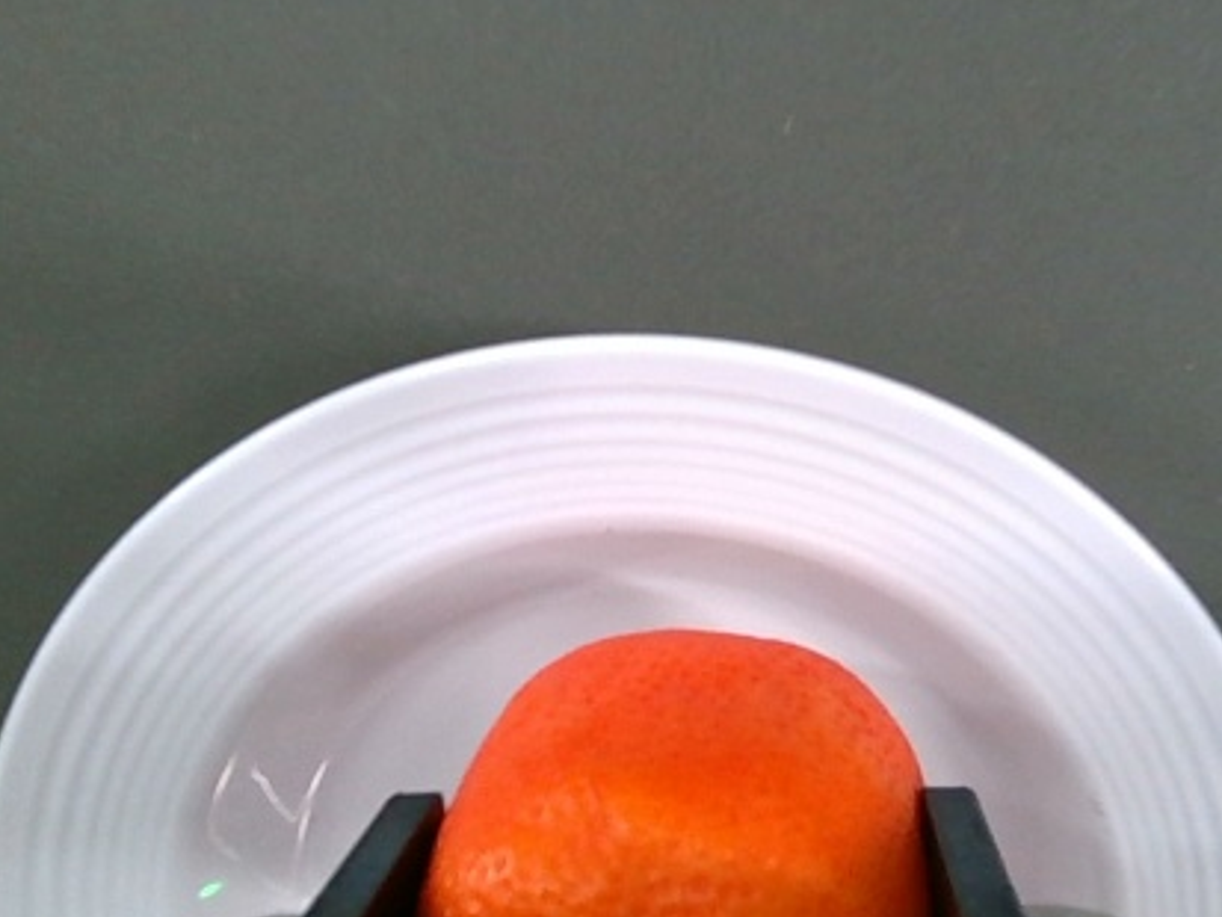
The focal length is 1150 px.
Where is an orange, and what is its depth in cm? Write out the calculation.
Location: (673, 903)
Edges: (424, 891), (924, 891)
Size in pixels = 924 - 424 = 500 px
Actual size ≈ 6.0 cm
Distance = focal length × actual size / size in pixels = 1150 × 6.0 / 500 = 13.8 cm
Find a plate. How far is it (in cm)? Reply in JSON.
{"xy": [297, 649], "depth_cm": 19.1}
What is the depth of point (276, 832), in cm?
20.8
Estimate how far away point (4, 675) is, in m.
0.218
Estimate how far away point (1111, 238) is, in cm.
19.5
